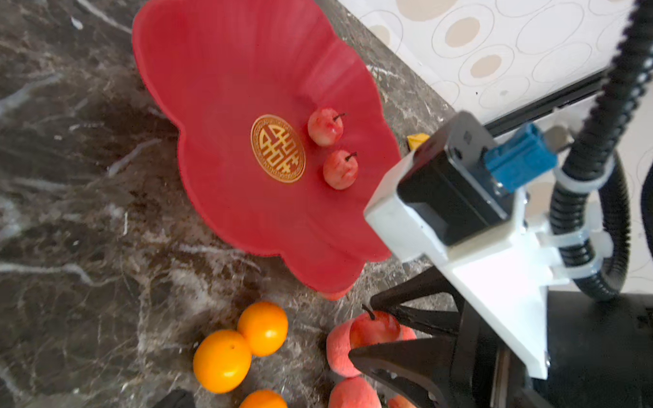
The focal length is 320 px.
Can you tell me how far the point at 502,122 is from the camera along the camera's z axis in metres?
0.789

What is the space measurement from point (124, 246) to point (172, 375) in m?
0.076

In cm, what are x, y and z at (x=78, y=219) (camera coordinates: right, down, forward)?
(-13.2, 0.9, 18.5)

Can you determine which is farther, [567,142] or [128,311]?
[128,311]

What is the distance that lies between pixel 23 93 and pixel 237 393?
20.1 cm

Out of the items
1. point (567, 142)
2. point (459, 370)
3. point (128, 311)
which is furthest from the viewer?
point (128, 311)

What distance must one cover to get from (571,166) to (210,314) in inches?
8.29

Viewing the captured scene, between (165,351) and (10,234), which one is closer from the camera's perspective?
(10,234)

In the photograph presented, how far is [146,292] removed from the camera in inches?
7.71

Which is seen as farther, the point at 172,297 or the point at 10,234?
the point at 172,297

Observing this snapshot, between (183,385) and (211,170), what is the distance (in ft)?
0.422

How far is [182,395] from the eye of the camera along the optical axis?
90 mm

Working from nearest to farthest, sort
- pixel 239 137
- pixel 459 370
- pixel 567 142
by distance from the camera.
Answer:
pixel 567 142 → pixel 459 370 → pixel 239 137

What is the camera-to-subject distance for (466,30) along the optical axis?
0.555m

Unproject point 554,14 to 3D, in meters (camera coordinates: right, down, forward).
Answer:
(0.387, -0.298, 0.534)

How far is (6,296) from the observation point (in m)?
0.157

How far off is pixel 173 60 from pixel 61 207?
103 millimetres

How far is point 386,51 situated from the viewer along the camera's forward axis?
539mm

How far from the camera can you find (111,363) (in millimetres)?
175

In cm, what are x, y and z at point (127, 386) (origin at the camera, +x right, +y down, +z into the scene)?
(-10.6, 9.1, 17.6)

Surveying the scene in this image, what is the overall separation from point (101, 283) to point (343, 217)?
19.4 centimetres

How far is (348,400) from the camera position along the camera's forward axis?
0.779 ft

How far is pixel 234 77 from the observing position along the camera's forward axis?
0.940 ft
